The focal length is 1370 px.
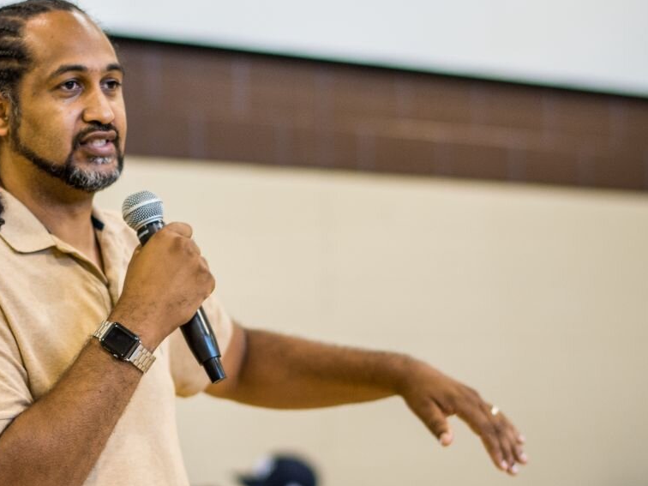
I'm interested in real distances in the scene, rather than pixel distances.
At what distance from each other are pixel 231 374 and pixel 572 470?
3.99 metres

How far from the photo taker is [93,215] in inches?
70.3

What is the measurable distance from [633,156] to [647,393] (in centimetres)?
102

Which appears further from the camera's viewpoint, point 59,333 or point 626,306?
point 626,306

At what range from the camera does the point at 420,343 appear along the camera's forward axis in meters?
5.35

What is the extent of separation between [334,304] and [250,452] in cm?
66

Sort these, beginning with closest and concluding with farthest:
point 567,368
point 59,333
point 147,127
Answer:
point 59,333 < point 147,127 < point 567,368

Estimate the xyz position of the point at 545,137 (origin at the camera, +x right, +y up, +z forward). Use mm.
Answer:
(920, 439, 5869)

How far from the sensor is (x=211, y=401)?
4.77m

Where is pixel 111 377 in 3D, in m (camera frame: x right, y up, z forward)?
(-0.22, -0.14, 1.44)

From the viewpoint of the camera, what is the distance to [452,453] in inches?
213

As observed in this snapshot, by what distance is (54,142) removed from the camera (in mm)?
1617

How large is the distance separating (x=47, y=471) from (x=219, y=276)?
339 centimetres

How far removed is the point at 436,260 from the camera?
5.44m

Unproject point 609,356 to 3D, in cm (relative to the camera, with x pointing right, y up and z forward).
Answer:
(119, -48, 592)

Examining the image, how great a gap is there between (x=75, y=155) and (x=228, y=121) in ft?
11.1

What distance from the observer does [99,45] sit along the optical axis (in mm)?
1661

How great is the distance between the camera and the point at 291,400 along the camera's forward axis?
78.3 inches

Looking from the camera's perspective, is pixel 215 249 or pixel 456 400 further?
pixel 215 249

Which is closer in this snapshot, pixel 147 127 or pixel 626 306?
pixel 147 127

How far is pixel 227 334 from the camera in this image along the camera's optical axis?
76.6 inches

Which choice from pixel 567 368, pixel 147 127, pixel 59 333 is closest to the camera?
pixel 59 333

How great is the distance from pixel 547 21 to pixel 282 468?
2466 mm
